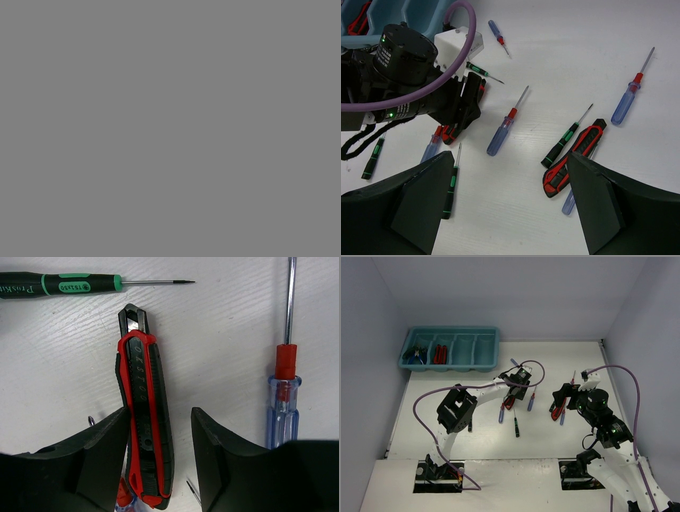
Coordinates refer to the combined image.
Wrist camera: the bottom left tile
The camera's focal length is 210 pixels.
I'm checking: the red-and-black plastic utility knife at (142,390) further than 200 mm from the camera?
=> nope
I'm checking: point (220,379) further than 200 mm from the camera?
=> nope
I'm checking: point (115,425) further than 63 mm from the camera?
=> yep
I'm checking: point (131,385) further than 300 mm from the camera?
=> nope
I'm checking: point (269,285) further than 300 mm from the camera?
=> nope
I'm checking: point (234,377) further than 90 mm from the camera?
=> yep
